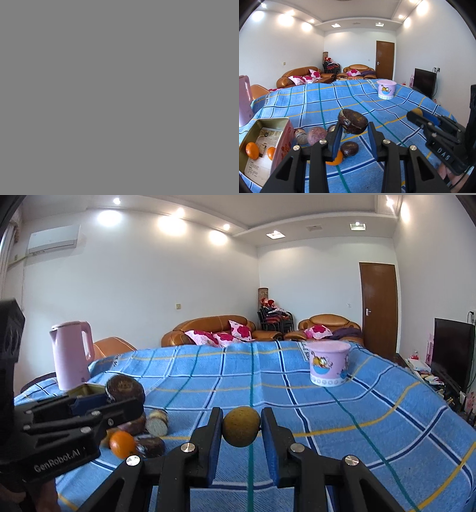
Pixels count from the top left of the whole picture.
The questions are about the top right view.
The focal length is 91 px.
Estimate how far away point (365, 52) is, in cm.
378.2
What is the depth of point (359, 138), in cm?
20.9
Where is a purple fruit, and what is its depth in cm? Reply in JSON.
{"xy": [316, 136], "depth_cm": 16.0}
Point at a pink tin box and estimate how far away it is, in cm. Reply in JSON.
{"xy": [282, 142], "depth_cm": 12.6}
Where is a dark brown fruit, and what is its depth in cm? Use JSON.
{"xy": [352, 121], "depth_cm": 10.3}
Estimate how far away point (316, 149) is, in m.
0.06
